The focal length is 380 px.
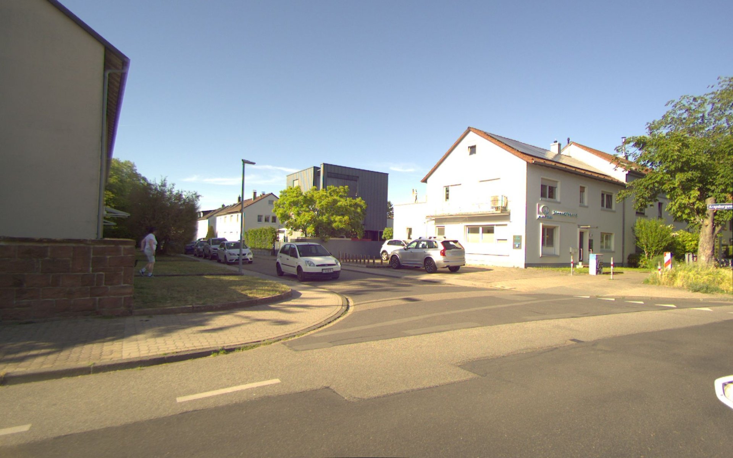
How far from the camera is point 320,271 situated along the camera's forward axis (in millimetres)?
14494

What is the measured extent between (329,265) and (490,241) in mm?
13390

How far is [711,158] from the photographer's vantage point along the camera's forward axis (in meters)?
18.9

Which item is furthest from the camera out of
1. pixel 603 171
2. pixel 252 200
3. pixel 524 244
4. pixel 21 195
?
pixel 252 200

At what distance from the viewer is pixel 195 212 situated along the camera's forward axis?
24.9 meters

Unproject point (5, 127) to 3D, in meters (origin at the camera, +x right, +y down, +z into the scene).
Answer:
(-10.56, -2.92, 10.91)

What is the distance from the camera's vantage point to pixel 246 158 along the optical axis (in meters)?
15.8

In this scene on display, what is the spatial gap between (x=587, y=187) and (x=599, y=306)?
20116 mm

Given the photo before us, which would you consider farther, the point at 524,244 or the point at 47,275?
the point at 524,244

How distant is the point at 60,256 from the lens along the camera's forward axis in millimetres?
6312

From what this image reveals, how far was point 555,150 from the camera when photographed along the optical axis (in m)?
30.6

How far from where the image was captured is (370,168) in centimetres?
4356

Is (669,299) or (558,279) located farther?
(558,279)

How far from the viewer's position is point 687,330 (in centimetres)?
674

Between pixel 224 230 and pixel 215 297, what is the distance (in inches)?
2705

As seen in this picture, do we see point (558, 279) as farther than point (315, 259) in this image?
Yes

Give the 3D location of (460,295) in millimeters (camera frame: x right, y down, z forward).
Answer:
(2627, 1768, 10771)

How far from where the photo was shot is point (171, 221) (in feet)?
77.8

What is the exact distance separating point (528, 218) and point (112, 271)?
21.2 meters

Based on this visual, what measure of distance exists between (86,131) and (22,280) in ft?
25.9

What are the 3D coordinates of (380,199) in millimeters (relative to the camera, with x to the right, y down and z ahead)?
(1357, -3713, 44522)

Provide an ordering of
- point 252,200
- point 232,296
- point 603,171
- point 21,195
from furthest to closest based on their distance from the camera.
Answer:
point 252,200, point 603,171, point 21,195, point 232,296

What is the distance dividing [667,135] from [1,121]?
25.7 metres
